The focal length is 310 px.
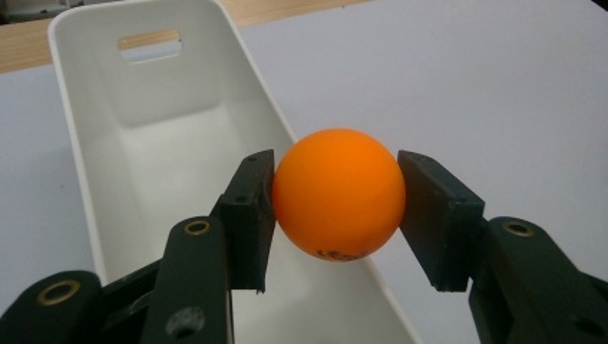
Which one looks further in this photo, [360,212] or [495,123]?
[495,123]

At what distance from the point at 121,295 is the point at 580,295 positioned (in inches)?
3.36

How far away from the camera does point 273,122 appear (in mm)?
172

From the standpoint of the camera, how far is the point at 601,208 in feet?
0.919

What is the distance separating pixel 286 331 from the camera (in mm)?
200

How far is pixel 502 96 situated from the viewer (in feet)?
1.120

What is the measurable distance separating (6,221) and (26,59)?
0.564 ft

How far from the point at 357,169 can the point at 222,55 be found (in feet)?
0.607

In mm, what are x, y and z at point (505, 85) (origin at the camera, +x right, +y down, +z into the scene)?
(230, -99, 352)

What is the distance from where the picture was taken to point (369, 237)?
8.2 centimetres

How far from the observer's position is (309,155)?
86 mm

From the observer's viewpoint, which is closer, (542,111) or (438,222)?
(438,222)

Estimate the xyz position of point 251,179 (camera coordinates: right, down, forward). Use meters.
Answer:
(-0.015, 0.002, 0.087)

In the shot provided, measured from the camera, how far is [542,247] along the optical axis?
0.208 ft

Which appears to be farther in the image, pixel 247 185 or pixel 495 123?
pixel 495 123

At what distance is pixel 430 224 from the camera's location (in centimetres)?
8.1

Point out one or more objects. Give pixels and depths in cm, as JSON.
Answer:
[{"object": "orange ball", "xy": [339, 194], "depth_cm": 8.0}]

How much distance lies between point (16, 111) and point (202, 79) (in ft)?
0.522
